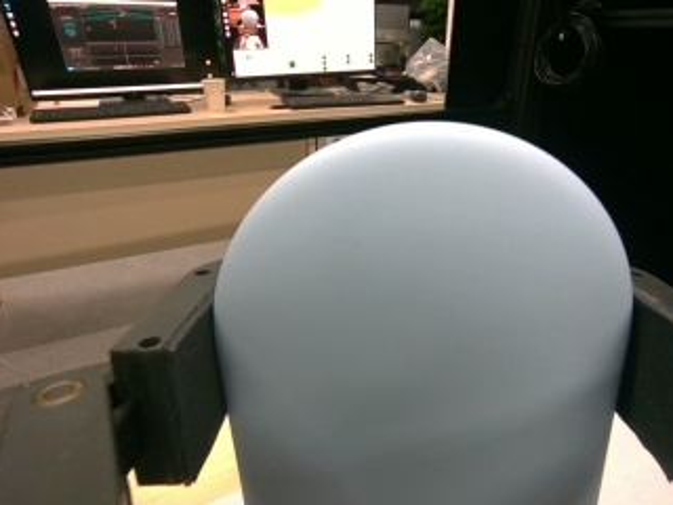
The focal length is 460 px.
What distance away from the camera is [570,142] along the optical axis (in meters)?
1.175

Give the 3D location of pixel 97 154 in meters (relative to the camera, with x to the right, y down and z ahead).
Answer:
(-0.458, -0.189, 0.918)

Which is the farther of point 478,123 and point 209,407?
point 478,123

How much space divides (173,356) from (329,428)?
0.027 meters

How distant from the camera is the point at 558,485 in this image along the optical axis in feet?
0.242

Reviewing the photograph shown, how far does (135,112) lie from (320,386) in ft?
5.263

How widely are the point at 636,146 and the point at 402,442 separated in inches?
48.03

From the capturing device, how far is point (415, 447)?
71 millimetres

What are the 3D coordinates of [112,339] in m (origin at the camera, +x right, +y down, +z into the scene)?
(-0.796, 0.312, 1.698)

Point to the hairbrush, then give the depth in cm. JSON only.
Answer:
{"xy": [421, 327], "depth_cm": 7.0}

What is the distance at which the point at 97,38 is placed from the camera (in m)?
1.558

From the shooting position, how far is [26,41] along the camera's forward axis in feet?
4.929

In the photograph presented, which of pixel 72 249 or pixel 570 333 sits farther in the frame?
pixel 72 249

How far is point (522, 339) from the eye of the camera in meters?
0.070

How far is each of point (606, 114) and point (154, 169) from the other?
1294 mm

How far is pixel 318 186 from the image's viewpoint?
0.077 metres

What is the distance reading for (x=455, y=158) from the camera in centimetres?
7.5
